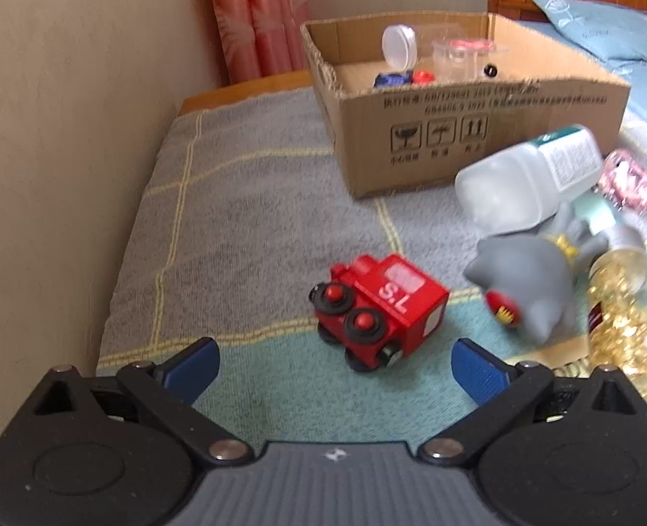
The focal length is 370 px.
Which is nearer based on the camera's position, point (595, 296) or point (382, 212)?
point (595, 296)

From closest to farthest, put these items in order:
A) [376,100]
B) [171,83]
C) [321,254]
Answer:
[376,100]
[321,254]
[171,83]

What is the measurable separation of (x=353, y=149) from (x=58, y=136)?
19.9cm

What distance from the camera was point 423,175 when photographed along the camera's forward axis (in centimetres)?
23.6

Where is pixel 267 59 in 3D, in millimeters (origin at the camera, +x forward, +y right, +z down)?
(637, -114, -399)

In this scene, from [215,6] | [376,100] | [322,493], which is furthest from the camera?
[215,6]

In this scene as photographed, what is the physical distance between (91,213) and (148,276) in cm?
7.0

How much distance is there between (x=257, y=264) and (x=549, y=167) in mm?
175

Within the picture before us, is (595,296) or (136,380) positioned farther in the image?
(595,296)

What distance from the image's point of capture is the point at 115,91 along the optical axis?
266mm

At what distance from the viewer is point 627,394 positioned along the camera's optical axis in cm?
6.4

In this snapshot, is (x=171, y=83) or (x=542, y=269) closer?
(x=542, y=269)

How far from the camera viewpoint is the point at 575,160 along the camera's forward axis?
16.7cm

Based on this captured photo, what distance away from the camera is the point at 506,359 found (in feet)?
0.520

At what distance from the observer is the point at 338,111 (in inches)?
7.73

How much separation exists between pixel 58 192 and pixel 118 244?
0.075 meters

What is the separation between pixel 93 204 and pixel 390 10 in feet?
4.361

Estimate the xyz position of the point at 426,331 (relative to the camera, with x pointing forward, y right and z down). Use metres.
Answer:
(0.165, 0.048, 0.032)

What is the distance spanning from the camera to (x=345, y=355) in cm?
17.1

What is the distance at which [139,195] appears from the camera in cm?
30.0

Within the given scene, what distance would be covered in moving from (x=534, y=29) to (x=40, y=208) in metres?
1.369

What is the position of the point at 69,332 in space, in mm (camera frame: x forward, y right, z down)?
(180, -154, 43)

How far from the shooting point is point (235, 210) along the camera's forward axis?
24.9cm
